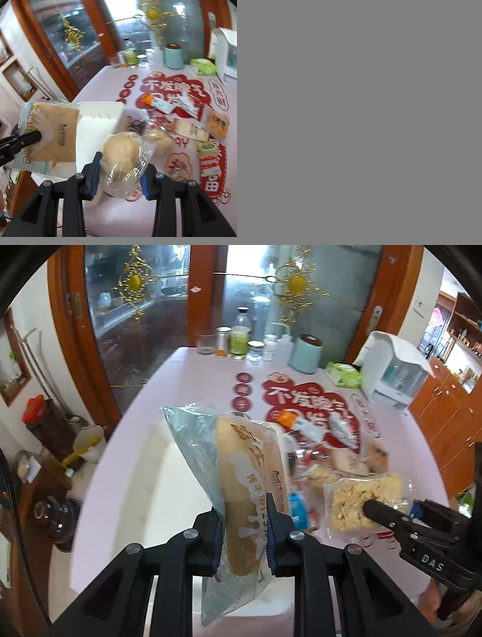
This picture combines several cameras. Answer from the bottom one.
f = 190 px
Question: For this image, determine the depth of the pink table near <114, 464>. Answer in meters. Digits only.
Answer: 0.353

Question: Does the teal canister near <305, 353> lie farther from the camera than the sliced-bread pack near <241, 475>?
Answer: yes

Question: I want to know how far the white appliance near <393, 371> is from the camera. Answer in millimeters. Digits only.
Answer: 518

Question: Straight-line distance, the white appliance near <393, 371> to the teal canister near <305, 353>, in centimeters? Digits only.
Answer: 36.5

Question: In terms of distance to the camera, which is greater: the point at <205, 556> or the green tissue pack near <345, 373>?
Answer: green tissue pack near <345, 373>

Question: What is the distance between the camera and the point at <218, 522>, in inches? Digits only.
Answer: 3.5

